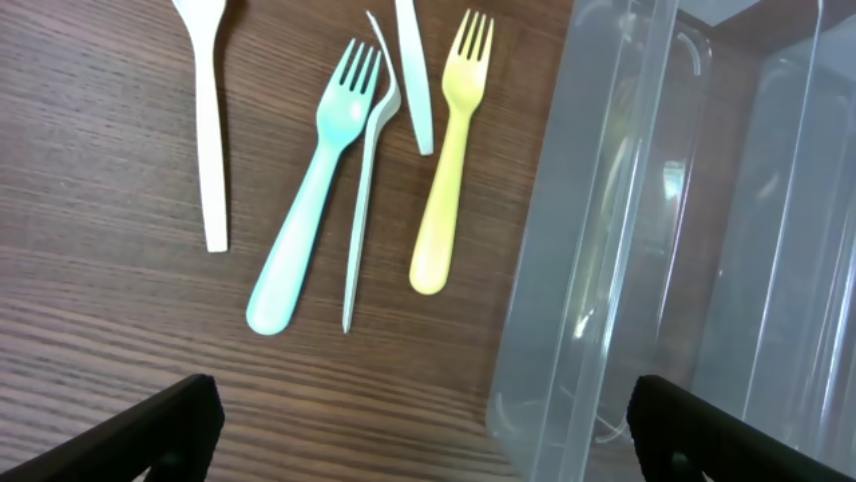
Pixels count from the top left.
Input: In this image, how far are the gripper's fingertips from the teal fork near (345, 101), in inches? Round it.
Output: 7 inches
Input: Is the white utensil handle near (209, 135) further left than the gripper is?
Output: Yes
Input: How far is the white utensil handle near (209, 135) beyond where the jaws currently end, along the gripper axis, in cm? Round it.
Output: 15 centimeters
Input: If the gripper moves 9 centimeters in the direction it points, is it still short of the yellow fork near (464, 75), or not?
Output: Yes
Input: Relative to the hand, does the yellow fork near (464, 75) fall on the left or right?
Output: Right
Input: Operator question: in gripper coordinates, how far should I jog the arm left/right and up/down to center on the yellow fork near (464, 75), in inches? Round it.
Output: Right 1 inch, up 2 inches
